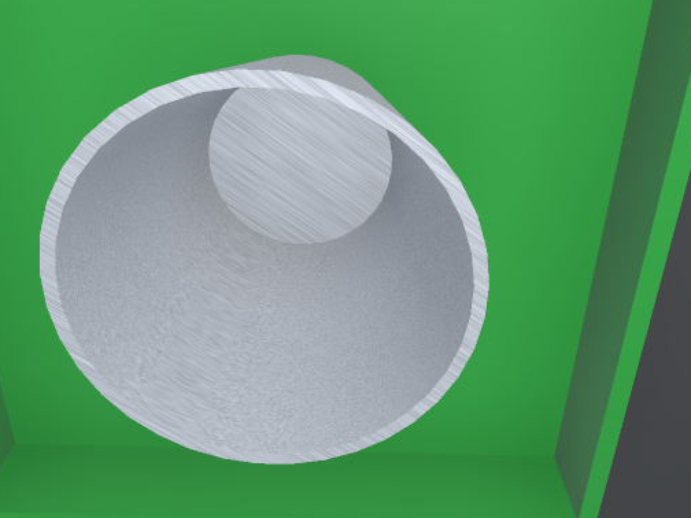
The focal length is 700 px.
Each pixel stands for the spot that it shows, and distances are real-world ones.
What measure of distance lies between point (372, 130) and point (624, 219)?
82 mm

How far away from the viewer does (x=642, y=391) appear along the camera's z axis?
260mm

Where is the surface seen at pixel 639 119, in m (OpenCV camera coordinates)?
(0.086, -0.041, 0.202)

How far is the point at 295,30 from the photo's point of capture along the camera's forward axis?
203mm

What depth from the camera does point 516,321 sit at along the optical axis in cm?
24.4

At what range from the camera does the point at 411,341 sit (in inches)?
6.55

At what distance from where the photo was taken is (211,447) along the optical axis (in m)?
0.16

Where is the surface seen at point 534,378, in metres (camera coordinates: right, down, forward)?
(0.070, 0.045, 0.255)

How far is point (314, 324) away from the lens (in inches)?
7.67

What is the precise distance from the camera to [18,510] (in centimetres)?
24.3

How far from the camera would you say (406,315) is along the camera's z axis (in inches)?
6.86
